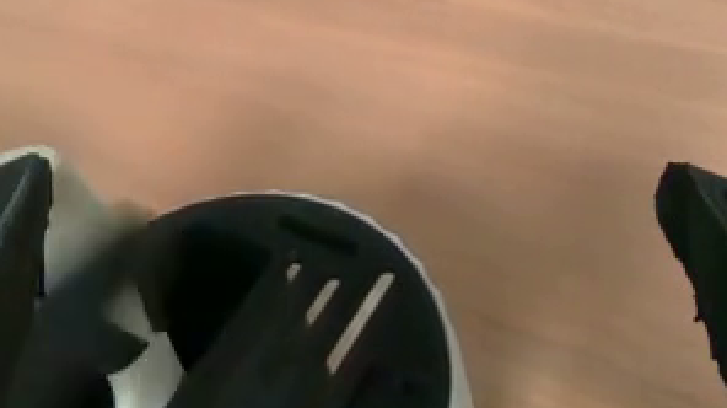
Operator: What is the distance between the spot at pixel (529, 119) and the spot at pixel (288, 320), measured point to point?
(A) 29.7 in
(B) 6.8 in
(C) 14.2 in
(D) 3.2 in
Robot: C
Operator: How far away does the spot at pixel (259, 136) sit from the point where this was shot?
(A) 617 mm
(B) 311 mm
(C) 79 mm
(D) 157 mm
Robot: A
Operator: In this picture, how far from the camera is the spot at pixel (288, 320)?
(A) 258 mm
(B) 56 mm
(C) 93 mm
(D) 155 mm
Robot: A
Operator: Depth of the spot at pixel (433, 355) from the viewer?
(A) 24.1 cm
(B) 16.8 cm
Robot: A
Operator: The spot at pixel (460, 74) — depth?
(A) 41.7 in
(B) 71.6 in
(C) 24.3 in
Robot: C
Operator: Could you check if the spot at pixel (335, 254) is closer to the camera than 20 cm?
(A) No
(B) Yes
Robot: A
